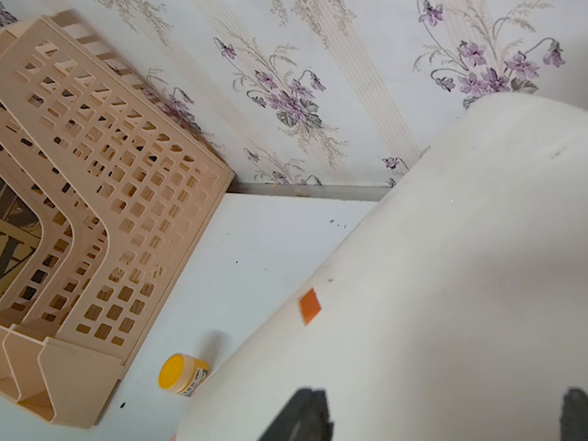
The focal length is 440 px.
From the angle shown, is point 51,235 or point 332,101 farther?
point 51,235

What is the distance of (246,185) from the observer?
0.706 metres

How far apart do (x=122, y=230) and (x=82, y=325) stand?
0.327 feet

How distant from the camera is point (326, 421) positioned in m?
0.107

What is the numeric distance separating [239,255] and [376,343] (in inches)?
18.01

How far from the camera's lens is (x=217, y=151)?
0.668 m

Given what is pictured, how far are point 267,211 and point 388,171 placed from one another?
0.179 meters

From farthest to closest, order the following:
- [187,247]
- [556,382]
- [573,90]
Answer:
[187,247] → [573,90] → [556,382]

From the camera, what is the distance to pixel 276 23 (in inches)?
15.61

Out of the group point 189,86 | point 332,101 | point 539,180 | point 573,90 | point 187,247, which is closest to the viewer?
point 539,180

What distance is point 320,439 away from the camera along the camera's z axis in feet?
0.332

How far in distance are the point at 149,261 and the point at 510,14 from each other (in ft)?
1.674

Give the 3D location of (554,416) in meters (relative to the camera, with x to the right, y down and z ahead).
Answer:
(0.072, 0.052, 0.116)

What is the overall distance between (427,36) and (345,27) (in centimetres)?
7.3

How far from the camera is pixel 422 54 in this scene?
1.102 feet

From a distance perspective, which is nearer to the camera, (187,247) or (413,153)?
(413,153)

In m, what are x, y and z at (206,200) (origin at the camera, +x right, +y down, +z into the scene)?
(-0.110, -0.030, 0.676)

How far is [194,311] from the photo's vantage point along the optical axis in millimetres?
602

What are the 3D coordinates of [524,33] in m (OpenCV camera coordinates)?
(0.159, -0.123, 0.270)

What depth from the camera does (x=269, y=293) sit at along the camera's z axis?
0.536m

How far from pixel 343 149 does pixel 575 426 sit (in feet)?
1.469

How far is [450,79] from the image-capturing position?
1.125ft

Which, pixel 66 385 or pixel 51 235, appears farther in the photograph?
pixel 51 235
